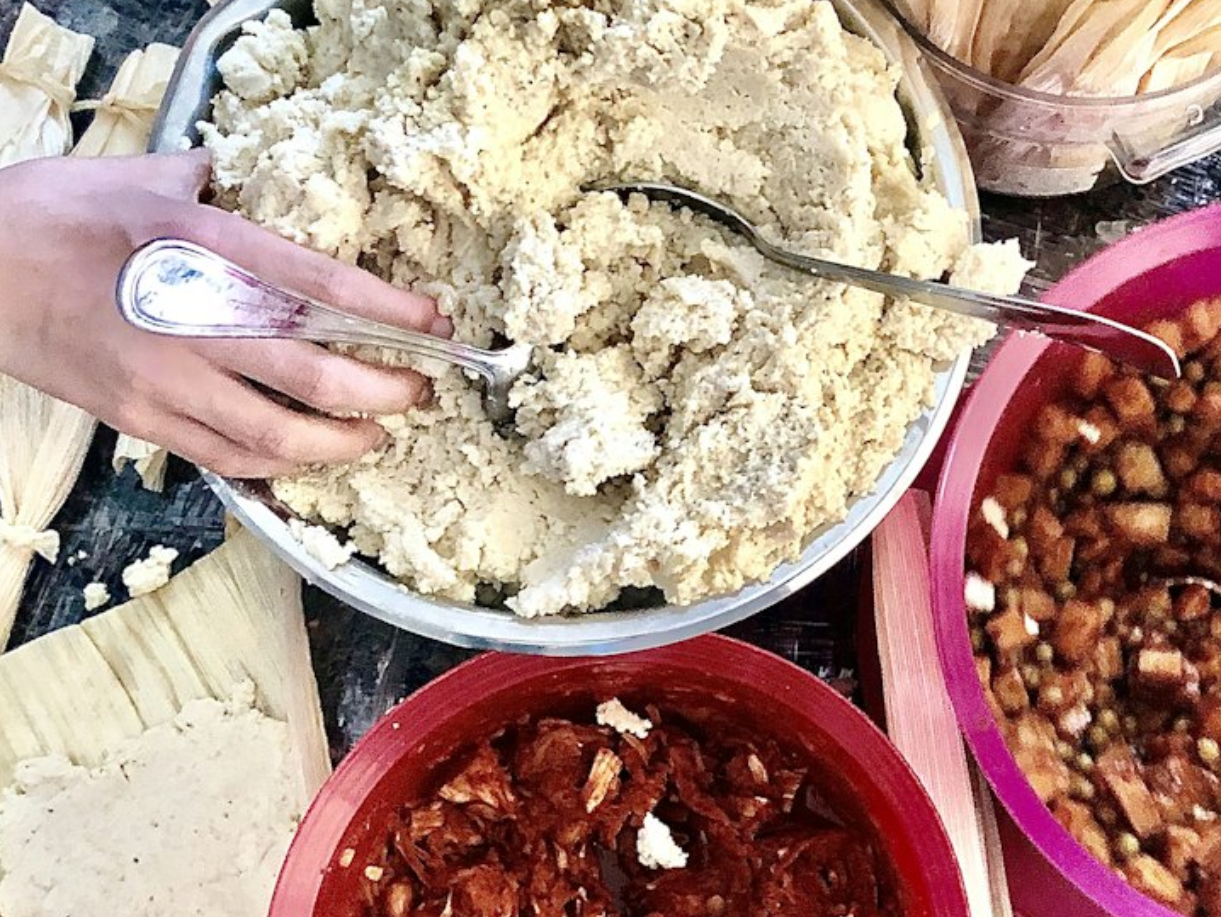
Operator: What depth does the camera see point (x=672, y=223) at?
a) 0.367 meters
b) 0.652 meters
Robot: b)
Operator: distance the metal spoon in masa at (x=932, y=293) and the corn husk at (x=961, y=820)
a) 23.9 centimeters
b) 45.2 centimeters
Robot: a)
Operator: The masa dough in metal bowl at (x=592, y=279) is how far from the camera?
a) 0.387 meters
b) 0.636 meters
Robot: b)
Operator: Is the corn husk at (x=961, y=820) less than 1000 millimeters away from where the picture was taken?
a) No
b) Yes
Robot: b)
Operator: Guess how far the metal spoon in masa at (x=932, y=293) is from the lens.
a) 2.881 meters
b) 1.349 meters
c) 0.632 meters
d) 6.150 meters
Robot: c)
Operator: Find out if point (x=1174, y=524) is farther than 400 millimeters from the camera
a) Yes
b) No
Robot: a)
